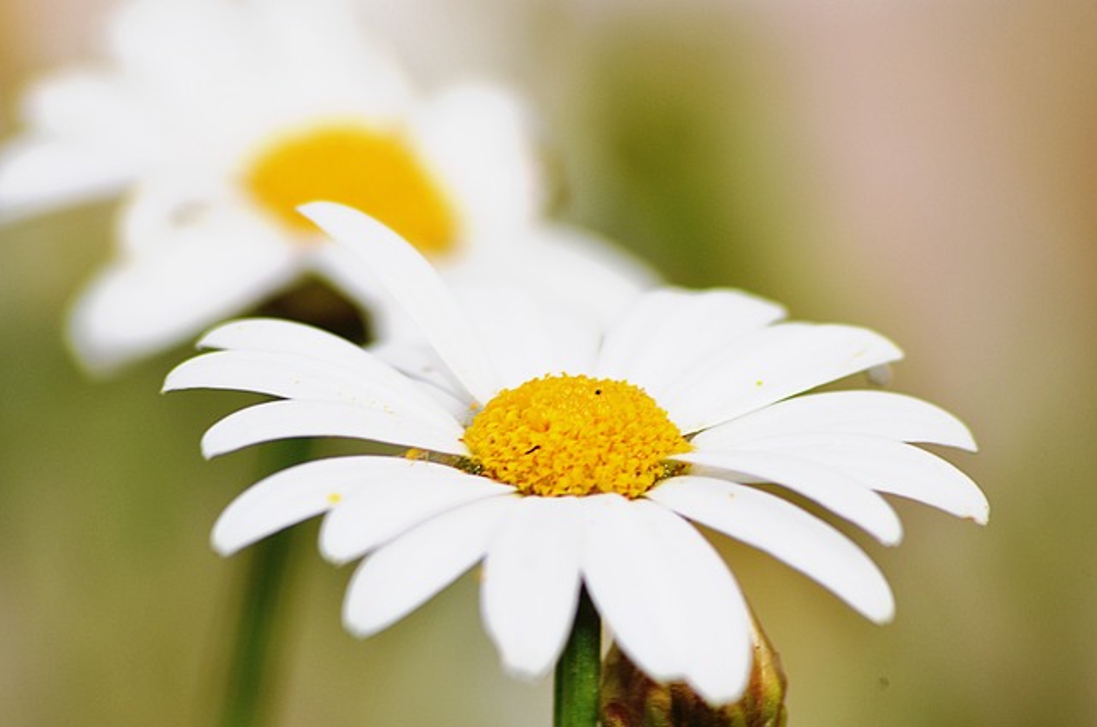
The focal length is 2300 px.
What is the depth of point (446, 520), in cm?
12.1
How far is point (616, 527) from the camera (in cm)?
12.1
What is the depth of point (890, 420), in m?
0.136
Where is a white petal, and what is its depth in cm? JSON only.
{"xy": [844, 419], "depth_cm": 13.7}
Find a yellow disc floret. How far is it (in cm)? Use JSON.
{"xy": [575, 438], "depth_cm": 13.2}
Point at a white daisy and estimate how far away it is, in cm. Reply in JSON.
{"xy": [583, 458], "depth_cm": 13.0}
